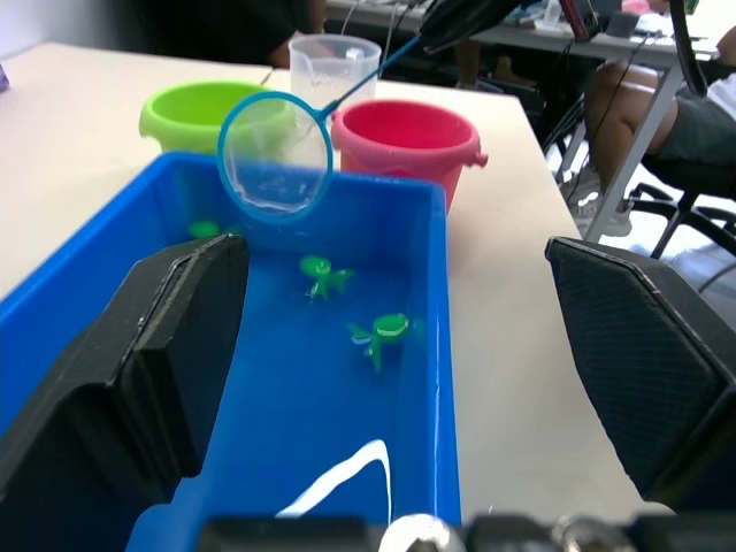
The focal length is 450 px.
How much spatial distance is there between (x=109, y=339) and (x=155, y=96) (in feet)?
1.153

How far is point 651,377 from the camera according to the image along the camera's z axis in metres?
0.065

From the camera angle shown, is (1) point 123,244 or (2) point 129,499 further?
(1) point 123,244

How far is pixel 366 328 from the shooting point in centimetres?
26.9

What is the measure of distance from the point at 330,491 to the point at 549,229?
310 mm

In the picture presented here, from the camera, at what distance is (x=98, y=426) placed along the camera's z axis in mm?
55

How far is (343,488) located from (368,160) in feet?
0.663

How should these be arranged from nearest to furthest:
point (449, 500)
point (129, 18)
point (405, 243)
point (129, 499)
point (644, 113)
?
1. point (129, 499)
2. point (449, 500)
3. point (405, 243)
4. point (129, 18)
5. point (644, 113)

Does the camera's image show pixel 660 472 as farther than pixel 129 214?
No

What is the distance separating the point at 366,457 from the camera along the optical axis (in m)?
0.208

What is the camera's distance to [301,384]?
9.33 inches

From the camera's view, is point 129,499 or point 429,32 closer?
point 129,499

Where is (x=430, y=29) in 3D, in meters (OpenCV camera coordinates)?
(0.040, -0.152, 0.276)

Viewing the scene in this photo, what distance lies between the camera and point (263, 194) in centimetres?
25.5

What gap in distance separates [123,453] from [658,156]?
1556 mm

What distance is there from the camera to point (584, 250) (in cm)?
8.5

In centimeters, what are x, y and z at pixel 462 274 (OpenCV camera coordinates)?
(7.4, 0.0, 34.3)

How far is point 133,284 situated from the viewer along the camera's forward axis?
0.066 meters

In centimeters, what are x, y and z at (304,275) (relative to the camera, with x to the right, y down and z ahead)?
(-4.2, 0.1, 30.8)

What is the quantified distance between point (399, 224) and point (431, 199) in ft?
0.107

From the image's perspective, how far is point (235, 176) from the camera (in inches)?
9.80

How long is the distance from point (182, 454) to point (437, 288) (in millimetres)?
162

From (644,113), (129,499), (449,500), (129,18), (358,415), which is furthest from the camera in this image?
(644,113)
